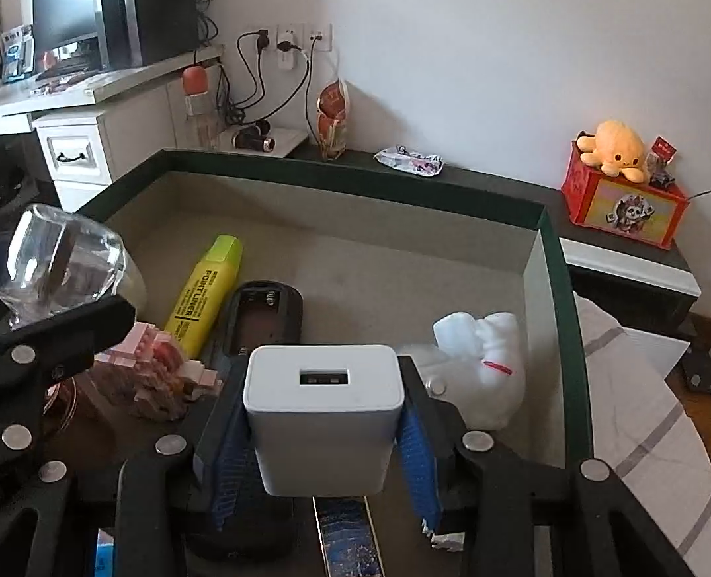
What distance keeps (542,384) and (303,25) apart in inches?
45.41

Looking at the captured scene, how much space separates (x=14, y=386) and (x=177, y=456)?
0.160 feet

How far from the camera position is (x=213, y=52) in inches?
41.35

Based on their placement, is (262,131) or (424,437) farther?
(262,131)

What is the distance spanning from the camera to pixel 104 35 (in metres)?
0.77

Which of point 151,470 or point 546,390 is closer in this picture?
point 151,470

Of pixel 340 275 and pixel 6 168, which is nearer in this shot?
pixel 340 275

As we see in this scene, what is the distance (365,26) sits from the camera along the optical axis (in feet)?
3.11

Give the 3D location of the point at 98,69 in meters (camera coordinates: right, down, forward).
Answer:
(-0.717, -0.617, 0.863)

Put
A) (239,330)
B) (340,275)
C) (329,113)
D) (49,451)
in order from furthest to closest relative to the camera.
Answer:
(329,113)
(340,275)
(239,330)
(49,451)

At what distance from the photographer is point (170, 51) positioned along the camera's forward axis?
912mm

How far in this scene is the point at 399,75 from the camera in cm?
101.6

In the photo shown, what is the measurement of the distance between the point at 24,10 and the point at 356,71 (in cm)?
169.9

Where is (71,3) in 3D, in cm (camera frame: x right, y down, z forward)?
(-97.5, -99.4, 89.7)

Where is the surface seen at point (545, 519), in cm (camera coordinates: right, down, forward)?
(3.9, 4.7, 6.6)

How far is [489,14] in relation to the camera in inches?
33.10

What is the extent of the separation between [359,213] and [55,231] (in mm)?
187

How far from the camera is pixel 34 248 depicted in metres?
0.11

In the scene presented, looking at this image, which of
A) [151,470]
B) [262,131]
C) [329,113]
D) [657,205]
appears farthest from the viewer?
[262,131]

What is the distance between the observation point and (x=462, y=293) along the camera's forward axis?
245 mm

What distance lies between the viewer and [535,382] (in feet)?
0.60

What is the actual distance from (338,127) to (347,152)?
3.93 inches

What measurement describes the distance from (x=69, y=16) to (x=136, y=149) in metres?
0.77
